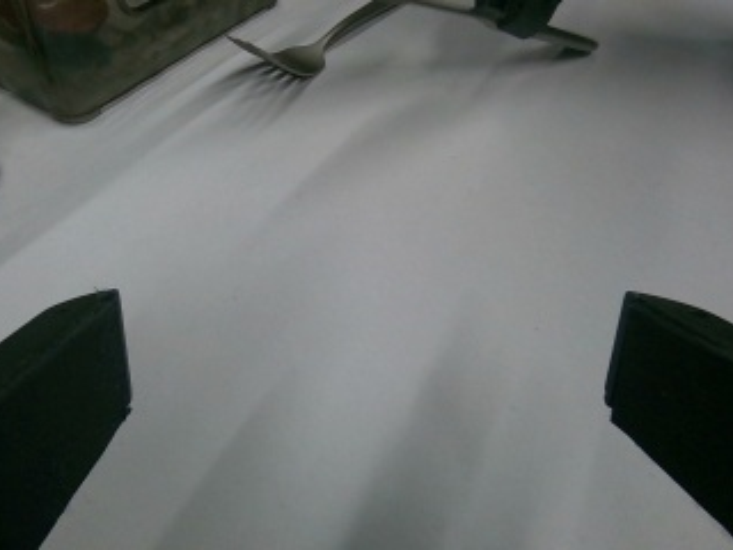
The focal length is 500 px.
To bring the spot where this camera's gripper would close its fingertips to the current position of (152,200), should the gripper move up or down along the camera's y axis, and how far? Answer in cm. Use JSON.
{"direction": "up", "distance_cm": 3.4}

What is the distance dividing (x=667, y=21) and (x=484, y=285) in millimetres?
296

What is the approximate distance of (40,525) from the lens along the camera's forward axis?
6.5cm

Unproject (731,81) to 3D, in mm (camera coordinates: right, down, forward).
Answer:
(218, -116, 317)

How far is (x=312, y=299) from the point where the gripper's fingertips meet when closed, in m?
0.05

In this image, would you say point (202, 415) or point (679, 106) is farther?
point (679, 106)

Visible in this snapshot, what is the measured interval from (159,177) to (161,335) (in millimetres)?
68

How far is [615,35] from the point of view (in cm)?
32.7

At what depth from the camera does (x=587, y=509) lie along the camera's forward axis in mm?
140

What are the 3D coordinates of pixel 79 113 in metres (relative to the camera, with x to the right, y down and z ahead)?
(-0.113, -0.064, 0.186)

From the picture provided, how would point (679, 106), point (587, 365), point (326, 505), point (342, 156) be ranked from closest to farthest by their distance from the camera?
point (326, 505), point (587, 365), point (342, 156), point (679, 106)

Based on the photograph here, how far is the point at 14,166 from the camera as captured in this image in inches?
6.70

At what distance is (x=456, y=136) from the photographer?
9.11 inches

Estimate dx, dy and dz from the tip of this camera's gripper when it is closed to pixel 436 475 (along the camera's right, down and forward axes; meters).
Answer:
(0.019, 0.047, 0.023)

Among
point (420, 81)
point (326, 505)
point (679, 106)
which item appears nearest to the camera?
point (326, 505)

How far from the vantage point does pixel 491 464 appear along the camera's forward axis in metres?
0.14

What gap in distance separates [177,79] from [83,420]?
7.38 inches

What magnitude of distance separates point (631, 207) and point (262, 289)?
165 millimetres

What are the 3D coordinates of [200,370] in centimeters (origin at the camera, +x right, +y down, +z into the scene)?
(-4.8, 2.7, 14.0)

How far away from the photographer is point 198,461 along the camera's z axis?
0.411 feet

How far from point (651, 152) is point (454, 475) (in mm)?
199

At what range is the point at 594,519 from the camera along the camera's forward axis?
139mm

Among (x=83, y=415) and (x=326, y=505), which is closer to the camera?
(x=83, y=415)

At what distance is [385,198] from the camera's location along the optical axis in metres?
0.20

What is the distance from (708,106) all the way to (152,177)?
0.30 metres

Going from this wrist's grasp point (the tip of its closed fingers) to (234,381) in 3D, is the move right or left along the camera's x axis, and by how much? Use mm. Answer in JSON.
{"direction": "left", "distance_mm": 37}

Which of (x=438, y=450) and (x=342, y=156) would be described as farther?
(x=342, y=156)
